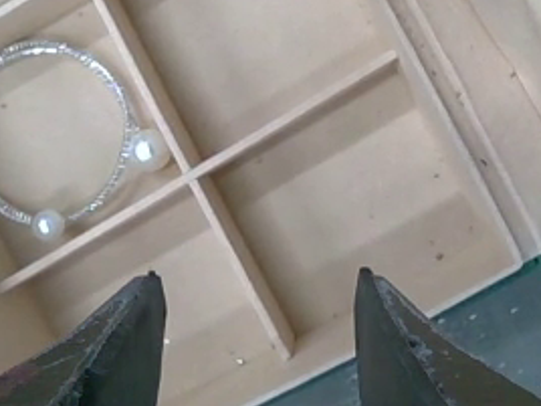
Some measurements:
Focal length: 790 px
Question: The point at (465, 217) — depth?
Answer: 288 millimetres, roughly.

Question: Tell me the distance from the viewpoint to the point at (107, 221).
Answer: Close to 268 millimetres.

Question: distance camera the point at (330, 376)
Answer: It's 302 millimetres away.

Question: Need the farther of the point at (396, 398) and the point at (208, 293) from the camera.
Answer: Farther: the point at (208, 293)

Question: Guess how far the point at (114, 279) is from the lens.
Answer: Looks like 300 millimetres.

